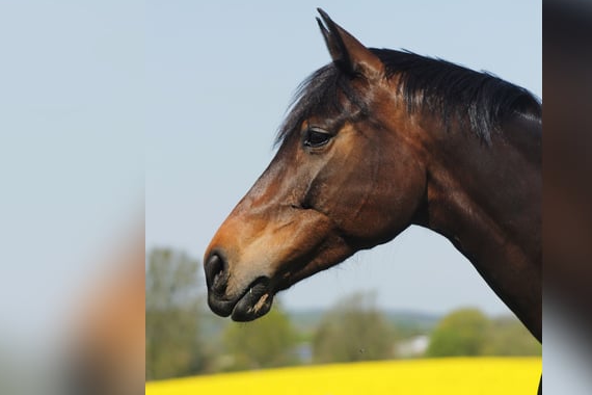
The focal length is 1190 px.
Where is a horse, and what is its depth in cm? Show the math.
Pixel: (391, 178)
Endpoints: (213, 237), (540, 147)
Apparent size = √((540 − 213)² + (237 − 147)²) = 339 px
Real size ≈ 70.0 cm
Distance = focal length × real size ÷ apparent size = 1190 × 70.0 ÷ 339 = 245.7 cm
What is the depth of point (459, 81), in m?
2.425
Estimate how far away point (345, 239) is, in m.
2.503
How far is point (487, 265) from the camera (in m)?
2.396
